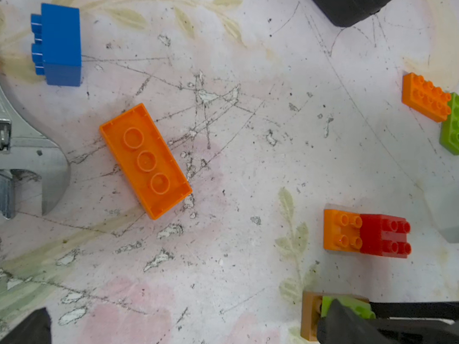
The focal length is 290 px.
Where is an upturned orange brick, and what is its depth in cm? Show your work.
Position in the image: (145, 160)
Edge pixels: (119, 115), (172, 207)
Size in the image = √((172 − 119)² + (207 − 115)²) = 106 px
True size ≈ 6.4 cm
Depth = focal length × true size / size in the image = 290 × 6.4 / 106 = 17.5 cm
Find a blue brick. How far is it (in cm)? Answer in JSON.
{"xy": [57, 43], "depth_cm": 15.1}
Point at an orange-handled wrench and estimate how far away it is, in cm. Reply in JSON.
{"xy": [1, 136], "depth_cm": 15.4}
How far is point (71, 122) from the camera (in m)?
0.178
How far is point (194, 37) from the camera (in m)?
0.221
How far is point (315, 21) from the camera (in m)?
0.275
